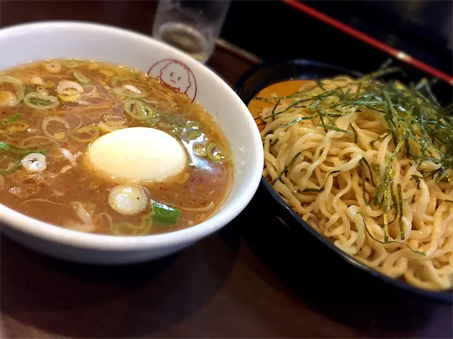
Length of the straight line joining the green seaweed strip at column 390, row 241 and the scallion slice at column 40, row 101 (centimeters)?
20.1 centimetres
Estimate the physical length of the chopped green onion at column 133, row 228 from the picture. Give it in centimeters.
1.9 centimetres
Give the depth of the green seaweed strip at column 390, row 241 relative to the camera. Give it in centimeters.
30.1 centimetres
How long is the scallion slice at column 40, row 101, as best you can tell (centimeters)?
1.8 centimetres
